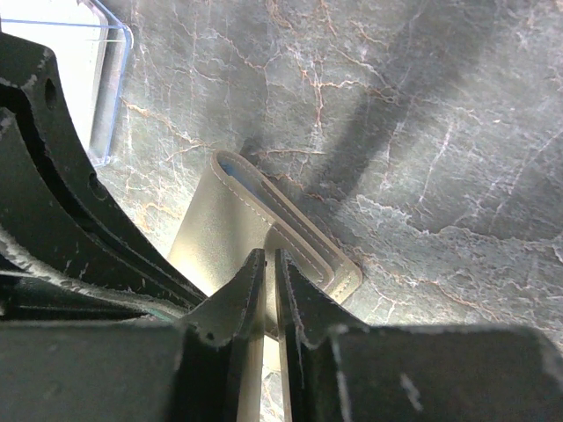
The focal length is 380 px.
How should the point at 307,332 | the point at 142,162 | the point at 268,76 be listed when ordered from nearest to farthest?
1. the point at 307,332
2. the point at 268,76
3. the point at 142,162

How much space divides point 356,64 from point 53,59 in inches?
3.45

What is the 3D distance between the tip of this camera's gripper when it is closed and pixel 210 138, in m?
0.07

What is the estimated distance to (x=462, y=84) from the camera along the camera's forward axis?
10.8cm

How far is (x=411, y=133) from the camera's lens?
12.1 cm

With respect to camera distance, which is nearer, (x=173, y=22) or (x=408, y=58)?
(x=408, y=58)

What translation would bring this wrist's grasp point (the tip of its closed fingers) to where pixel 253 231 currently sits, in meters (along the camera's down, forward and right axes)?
(-0.009, 0.009, -0.008)

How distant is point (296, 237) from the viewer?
15.0 cm

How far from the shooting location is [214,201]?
16.7cm

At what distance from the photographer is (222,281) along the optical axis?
0.585 ft

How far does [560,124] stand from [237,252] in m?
0.12

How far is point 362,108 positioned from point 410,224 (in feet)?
0.14

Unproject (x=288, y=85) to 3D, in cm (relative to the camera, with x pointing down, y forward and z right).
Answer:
(-4.7, 14.2, 0.3)

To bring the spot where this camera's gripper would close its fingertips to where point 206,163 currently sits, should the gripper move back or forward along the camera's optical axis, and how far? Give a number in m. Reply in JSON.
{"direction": "forward", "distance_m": 0.034}

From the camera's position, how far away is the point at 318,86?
135 mm

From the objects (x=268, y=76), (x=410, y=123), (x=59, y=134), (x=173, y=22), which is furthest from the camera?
(x=173, y=22)

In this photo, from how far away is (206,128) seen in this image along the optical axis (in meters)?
0.18

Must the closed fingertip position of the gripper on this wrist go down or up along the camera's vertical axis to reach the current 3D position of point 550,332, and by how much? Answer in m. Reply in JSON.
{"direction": "down", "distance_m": 0.019}

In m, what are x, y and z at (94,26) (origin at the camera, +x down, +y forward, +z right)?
(-0.097, 0.197, -0.099)

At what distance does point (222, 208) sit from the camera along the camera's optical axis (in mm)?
165

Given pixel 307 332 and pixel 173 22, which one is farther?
pixel 173 22

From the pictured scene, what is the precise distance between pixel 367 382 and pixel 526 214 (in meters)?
0.10

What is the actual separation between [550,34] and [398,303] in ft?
0.31

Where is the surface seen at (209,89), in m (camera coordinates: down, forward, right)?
(-0.054, 0.167, -0.032)

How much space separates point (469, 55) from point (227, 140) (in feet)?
0.33

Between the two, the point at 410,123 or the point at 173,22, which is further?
the point at 173,22

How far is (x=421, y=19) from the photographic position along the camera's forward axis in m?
0.11
